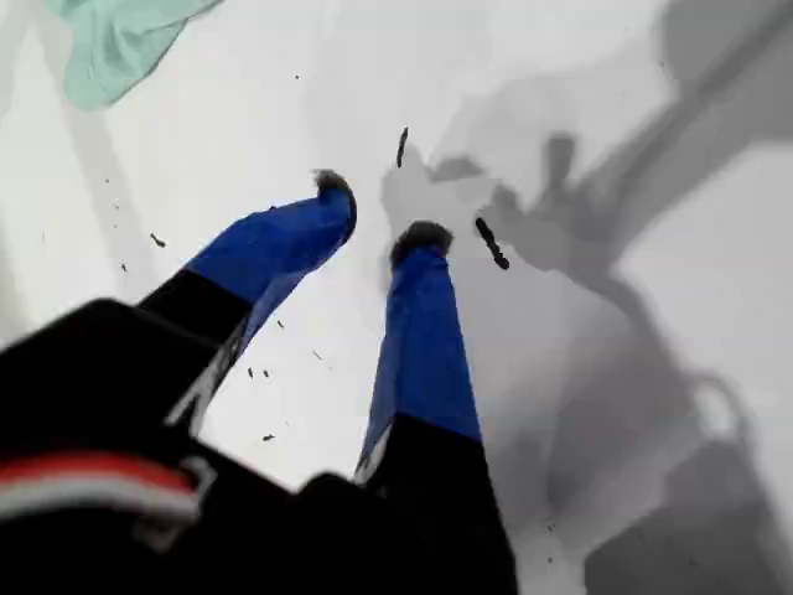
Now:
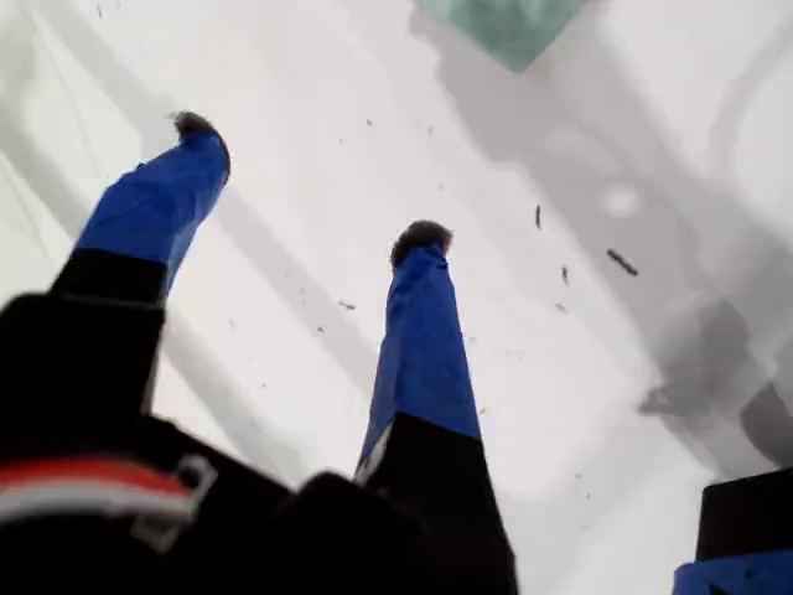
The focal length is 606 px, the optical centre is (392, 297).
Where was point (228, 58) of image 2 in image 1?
out of view
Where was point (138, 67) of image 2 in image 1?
out of view
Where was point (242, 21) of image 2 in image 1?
out of view
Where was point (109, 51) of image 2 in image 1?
out of view
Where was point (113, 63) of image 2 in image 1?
out of view
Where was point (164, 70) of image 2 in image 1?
out of view
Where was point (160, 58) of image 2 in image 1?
out of view
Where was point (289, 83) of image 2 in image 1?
out of view
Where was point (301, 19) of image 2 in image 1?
out of view
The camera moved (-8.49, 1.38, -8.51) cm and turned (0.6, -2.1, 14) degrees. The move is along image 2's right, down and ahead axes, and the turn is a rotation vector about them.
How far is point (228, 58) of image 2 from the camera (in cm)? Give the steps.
In image 1: out of view, so can't triangulate
Depth ~ 35.4 cm
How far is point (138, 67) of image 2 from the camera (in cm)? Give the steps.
In image 1: out of view, so can't triangulate
Depth ~ 40.7 cm
